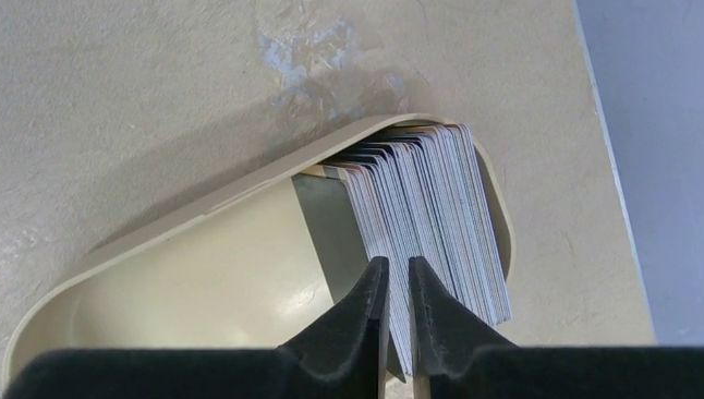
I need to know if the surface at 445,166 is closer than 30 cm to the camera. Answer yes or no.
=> yes
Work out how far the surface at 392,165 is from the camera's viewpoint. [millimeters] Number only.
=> 168
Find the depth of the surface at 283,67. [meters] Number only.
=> 0.208
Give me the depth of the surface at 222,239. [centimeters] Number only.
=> 21.0
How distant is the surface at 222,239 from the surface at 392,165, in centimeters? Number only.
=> 8.6
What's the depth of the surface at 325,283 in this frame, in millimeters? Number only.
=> 228
